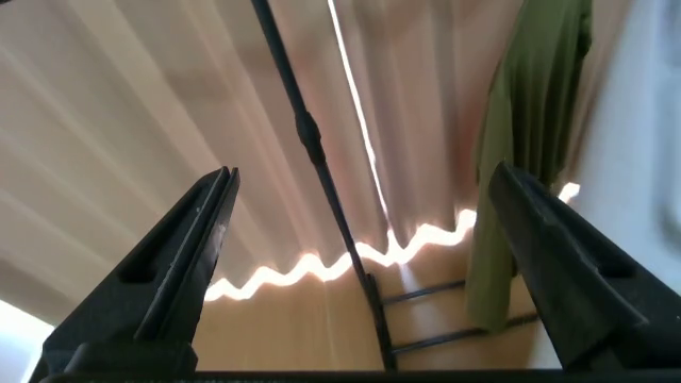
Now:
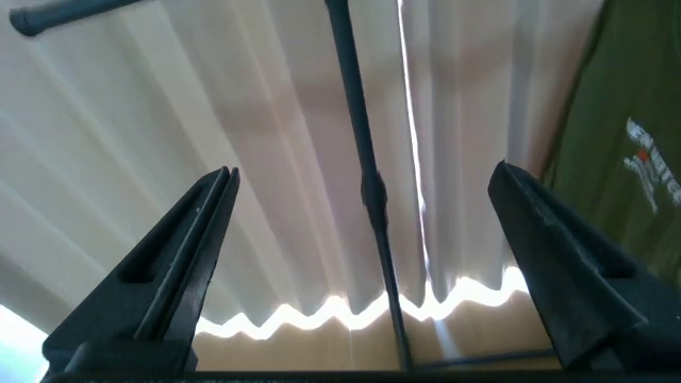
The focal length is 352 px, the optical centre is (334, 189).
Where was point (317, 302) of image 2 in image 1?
[292, 261]
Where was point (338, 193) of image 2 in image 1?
[294, 150]
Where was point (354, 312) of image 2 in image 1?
[327, 265]
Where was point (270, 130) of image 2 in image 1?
[222, 96]
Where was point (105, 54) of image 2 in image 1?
[52, 33]
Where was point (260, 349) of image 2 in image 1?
[243, 308]
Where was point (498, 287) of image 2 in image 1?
[453, 229]
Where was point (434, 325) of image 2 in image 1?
[399, 268]
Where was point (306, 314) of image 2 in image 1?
[283, 273]
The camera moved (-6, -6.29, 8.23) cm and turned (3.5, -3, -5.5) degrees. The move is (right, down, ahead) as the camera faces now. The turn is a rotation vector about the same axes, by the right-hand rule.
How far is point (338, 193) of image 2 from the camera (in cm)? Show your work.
In image 1: (294, 150)
Lens distortion: small
Without the rotation = (294, 150) rotated by (-3.5, 3, 5.5) degrees = (316, 169)
Shift in y = 169 − 193 = -24 px
Pixels from centre = 169 − 189 = -20 px
Depth = (focal length × move down − pixels from centre × move ahead) ÷ shift = (352 × (-6.29) − (-20) × 8.23) ÷ (-24) = (-2214.08 − (-164.6)) ÷ (-24) = -2049.48 ÷ (-24) = 85.4 cm
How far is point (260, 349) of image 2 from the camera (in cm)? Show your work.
In image 1: (243, 308)
Lens distortion: small
Without the rotation = (243, 308) rotated by (-3.5, 3, 5.5) degrees = (249, 322)
Shift in y = 322 − 349 = -27 px
Pixels from centre = 322 − 189 = 133 px
Depth = (focal length × move down − pixels from centre × move ahead) ÷ shift = (352 × (-6.29) − 133 × 8.23) ÷ (-27) = (-2214.08 − 1094.59) ÷ (-27) = -3308.67 ÷ (-27) = 122.5 cm
